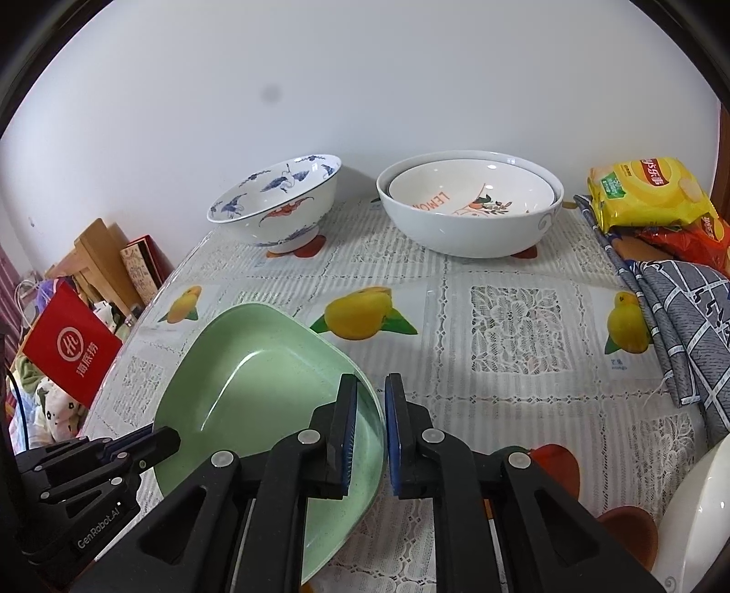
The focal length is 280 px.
Identify whichever of the spot at pixel (440, 131) and the spot at pixel (243, 399) lies farther from the camera. Use a full sentence.
Between the spot at pixel (440, 131) and the spot at pixel (243, 399), the greater distance from the camera belongs to the spot at pixel (440, 131).

Tell me how far into the scene the spot at pixel (291, 419) sits, measured from the camera. Answer in centimetres. Use a full sentence.
Relative to the camera, the spot at pixel (291, 419) sits at a depth of 13.9 centimeters.

Which one is less deep in the scene, the spot at pixel (322, 130) or the spot at pixel (559, 317)? Use a full sentence.
In the comparison between the spot at pixel (322, 130) and the spot at pixel (559, 317), the closer to the camera is the spot at pixel (559, 317).

Camera-wise, the spot at pixel (541, 446) or the spot at pixel (263, 155), which is closer? Use a full sentence.
Depth-wise, of the spot at pixel (541, 446) and the spot at pixel (263, 155), the nearer is the spot at pixel (541, 446).

